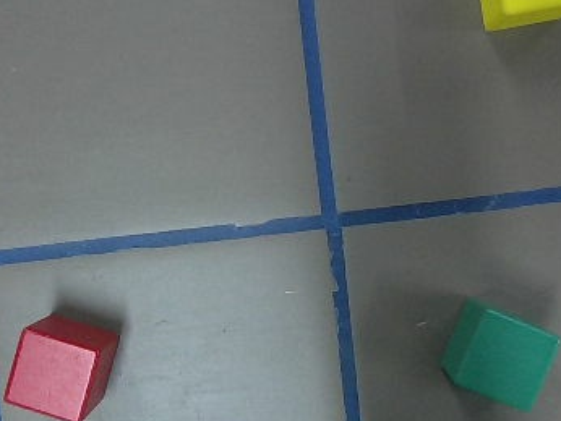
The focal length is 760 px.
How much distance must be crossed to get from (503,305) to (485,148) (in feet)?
0.333

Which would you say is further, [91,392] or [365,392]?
[365,392]

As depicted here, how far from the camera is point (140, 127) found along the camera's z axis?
478 mm

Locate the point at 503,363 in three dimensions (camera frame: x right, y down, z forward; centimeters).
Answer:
(13.1, 9.0, 44.0)

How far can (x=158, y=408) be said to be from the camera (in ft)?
1.633

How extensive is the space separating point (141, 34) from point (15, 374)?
0.720ft

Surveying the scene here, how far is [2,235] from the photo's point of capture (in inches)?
19.23

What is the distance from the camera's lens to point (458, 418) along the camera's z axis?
493mm

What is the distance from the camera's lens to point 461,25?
46.7cm

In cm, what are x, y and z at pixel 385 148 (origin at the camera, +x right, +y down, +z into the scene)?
(6.5, -3.9, 47.6)

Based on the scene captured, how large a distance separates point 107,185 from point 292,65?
0.138 metres

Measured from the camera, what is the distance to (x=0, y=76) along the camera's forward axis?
0.477 metres

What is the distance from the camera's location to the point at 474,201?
47.8 centimetres

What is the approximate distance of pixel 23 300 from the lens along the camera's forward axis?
49.3 centimetres

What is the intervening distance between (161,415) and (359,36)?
0.275 meters

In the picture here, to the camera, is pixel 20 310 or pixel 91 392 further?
pixel 20 310

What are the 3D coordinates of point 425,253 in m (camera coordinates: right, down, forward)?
(0.092, 0.027, 0.482)

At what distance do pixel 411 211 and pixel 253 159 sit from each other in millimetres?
104

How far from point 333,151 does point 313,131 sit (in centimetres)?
1.7

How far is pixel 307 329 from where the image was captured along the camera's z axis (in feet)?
1.605
